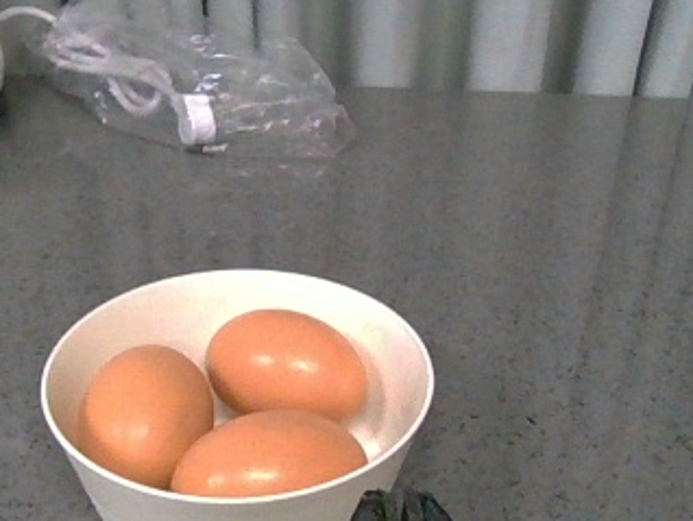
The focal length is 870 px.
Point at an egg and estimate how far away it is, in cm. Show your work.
Pixel: (273, 356)
Edge pixels: (205, 354), (364, 371)
Apparent size = √((364 - 205)² + (371 - 354)²) = 160 px
Actual size ≈ 5.5 cm
Depth = focal length × actual size / apparent size = 870 × 5.5 / 160 = 29.9 cm
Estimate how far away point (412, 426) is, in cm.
24.2
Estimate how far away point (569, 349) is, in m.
0.367
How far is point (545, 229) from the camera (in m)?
0.465
